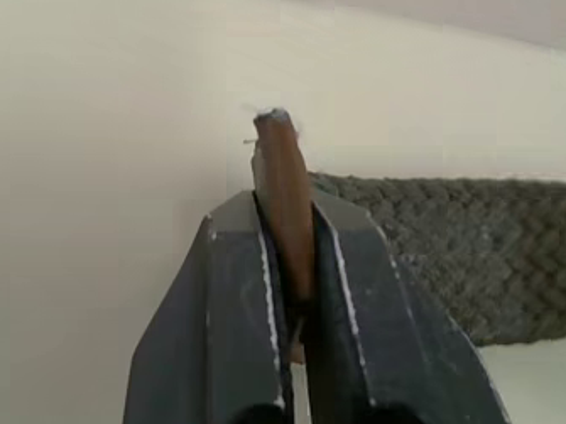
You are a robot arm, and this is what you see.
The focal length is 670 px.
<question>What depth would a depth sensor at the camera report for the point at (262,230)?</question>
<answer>Approx. 7.8 cm.</answer>
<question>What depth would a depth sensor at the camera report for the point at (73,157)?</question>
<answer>Approx. 11.5 cm.</answer>
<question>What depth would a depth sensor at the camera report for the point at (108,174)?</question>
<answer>Approx. 11.5 cm.</answer>
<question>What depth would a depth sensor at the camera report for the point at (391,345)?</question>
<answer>Approx. 6.6 cm.</answer>
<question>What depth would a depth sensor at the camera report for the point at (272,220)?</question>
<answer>Approx. 7.9 cm.</answer>
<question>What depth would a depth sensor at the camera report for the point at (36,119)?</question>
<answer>Approx. 11.7 cm.</answer>
